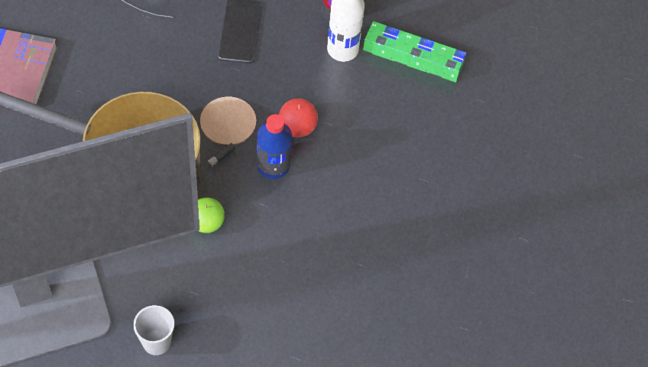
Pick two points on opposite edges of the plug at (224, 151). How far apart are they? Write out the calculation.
True span ≈ 5.6 cm
Edge pixels: (209, 163), (233, 145)
Apparent span = √((233 - 209)² + (163 - 145)²) = 30 px
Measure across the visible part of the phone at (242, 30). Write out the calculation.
True span ≈ 6.8 cm
Edge pixels: (222, 28), (257, 33)
Apparent span = √((257 - 222)² + (33 - 28)²) = 35 px
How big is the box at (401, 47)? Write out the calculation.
True span ≈ 18.7 cm
Edge pixels: (366, 35), (461, 67)
Apparent span = √((461 - 366)² + (67 - 35)²) = 100 px
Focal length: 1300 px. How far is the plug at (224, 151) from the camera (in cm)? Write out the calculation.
Depth = focal length · true span / apparent span = 1300 · 5.6 / 30 = 242.7 cm
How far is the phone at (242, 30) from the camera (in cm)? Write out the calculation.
Depth = focal length · true span / apparent span = 1300 · 6.8 / 35 = 252.6 cm
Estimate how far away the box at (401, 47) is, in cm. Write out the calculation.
Depth = focal length · true span / apparent span = 1300 · 18.7 / 100 = 243.1 cm
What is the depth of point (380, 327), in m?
2.196
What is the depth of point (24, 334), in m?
2.145
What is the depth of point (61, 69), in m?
2.412
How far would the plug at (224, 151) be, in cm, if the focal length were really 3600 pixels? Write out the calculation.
Depth = focal length · true span / apparent span = 3600 · 5.6 / 30 = 672.0 cm
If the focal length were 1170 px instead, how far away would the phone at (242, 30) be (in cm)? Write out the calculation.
Depth = focal length · true span / apparent span = 1170 · 6.8 / 35 = 227.3 cm
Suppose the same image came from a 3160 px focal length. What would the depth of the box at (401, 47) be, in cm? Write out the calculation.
Depth = focal length · true span / apparent span = 3160 · 18.7 / 100 = 590.9 cm
